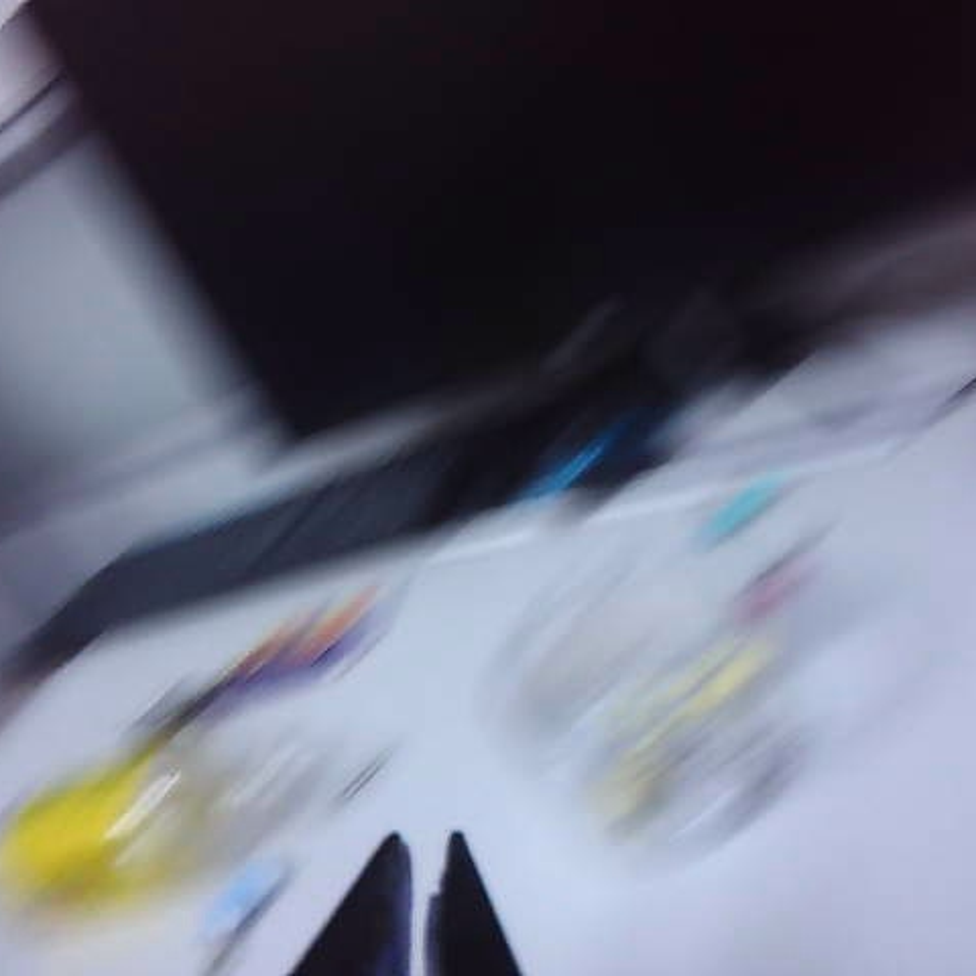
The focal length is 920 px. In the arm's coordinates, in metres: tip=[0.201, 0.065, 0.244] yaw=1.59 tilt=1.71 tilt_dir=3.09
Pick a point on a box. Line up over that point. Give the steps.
Box: pixel (669, 702)
Spot straight below the gripper: below the picture
Offset right in the picture ≈ -0.012 m
Offset up in the picture ≈ 0.249 m
Picture right, in the arm's axes = (cos(yaw), sin(yaw)) = (cos(1.59), sin(1.59)) = (-0.019, 1.000)
Picture up, in the arm's axes = (-sin(yaw), cos(yaw)) = (-1.000, -0.019)
Move = offset right × picture right + offset up × picture up = -0.012 × (-0.019, 1.000) + 0.249 × (-1.000, -0.019) = (-0.249, -0.017) m
Target = tip + move = (0.201, 0.065) + (-0.249, -0.017) = (-0.048, 0.048) m
Distance to move = √((-0.249)² + (-0.017)²) = 0.250 m
Lined up to begin with (within 0.02 m)? 0.250 ≥ 0.02, so no
